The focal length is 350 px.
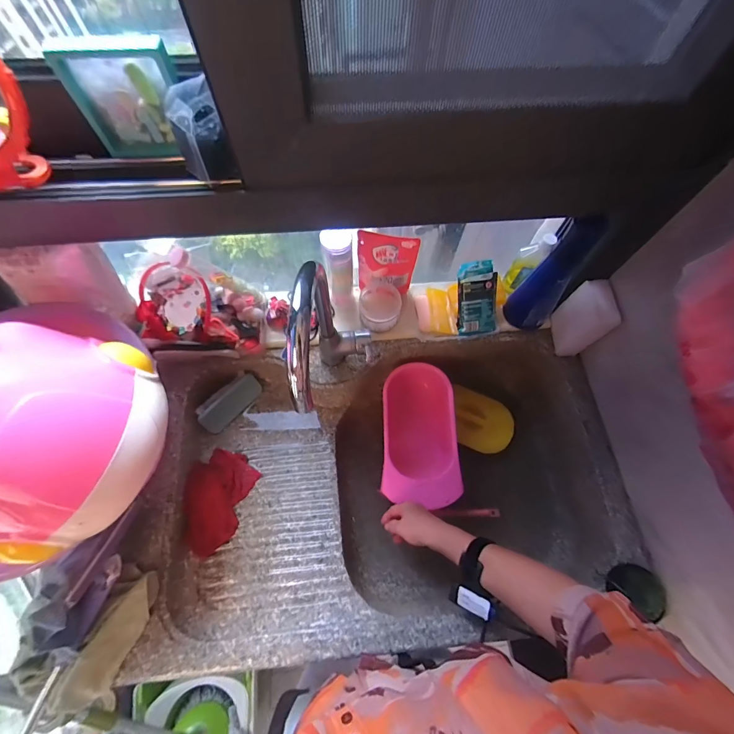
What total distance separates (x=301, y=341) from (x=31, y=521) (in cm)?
31.2

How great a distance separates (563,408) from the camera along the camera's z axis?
2.359 ft

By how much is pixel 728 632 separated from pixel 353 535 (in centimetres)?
56.9

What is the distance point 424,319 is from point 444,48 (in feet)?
1.580

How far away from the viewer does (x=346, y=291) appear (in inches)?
28.04

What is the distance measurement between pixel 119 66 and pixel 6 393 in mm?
340

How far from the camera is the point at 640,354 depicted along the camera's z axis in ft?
1.886

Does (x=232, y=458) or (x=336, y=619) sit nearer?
(x=336, y=619)

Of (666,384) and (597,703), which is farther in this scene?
(666,384)

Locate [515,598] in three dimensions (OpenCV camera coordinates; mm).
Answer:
(185, 288, 441)

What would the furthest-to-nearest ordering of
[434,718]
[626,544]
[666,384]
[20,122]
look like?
[626,544] → [666,384] → [20,122] → [434,718]

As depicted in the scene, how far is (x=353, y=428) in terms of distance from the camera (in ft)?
2.641

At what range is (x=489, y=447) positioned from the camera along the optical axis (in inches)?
32.37

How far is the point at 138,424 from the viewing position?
0.380 meters

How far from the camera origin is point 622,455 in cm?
61.4

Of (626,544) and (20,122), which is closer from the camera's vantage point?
(20,122)

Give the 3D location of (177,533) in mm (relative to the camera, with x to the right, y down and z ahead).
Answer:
(-327, 287, 610)

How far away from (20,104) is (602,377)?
0.905 meters

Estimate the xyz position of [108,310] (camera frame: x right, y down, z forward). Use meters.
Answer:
(-0.426, -0.093, 0.582)

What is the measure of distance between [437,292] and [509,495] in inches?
18.78

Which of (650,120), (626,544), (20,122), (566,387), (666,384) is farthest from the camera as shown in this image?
(566,387)

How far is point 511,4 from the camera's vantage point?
558 millimetres

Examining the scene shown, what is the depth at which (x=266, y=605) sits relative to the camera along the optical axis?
0.573 metres
